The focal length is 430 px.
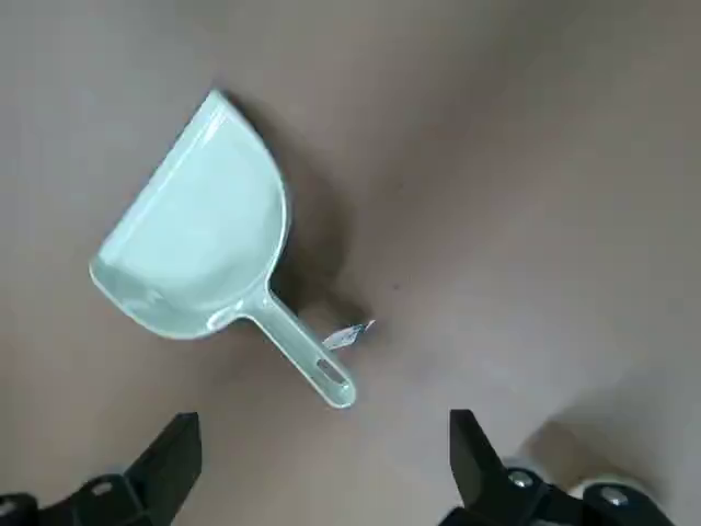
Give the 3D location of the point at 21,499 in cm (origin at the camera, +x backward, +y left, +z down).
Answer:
(-9.4, 7.4, 5.2)

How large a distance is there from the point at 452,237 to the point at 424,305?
0.07 meters

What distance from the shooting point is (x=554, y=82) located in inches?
14.85

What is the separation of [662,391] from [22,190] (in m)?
0.69

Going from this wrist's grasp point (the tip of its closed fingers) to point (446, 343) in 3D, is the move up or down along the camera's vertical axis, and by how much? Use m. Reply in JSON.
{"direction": "down", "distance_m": 0.026}

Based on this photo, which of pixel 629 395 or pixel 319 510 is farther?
pixel 319 510

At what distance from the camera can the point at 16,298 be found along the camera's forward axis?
0.48m

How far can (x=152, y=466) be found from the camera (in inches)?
4.24

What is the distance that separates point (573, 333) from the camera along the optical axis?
41.9cm

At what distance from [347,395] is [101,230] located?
1.022ft

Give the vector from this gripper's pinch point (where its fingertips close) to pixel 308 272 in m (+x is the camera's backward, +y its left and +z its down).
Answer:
(-0.281, 0.036, -0.047)

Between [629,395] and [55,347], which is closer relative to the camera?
[629,395]

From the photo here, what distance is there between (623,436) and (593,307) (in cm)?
14.5

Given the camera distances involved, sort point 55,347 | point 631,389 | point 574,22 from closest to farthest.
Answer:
point 574,22
point 631,389
point 55,347

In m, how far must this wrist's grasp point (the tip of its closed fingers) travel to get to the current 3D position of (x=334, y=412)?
0.33

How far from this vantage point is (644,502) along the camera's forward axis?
0.288 feet

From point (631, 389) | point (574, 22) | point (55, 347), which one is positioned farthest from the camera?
point (55, 347)

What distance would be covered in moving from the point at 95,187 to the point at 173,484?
413 mm

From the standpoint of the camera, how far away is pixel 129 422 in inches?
19.53

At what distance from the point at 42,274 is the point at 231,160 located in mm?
257

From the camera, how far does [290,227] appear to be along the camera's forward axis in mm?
428

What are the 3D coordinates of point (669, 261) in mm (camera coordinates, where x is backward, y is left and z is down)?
(-396, -299, -3)

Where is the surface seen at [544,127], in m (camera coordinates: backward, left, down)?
(-0.385, -0.176, -0.125)

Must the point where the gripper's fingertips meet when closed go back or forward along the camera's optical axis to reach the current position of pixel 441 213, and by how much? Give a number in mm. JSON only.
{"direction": "forward", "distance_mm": 255}

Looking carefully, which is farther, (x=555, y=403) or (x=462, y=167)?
(x=555, y=403)

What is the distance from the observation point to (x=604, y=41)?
1.205 ft

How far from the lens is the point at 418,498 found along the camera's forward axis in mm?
476
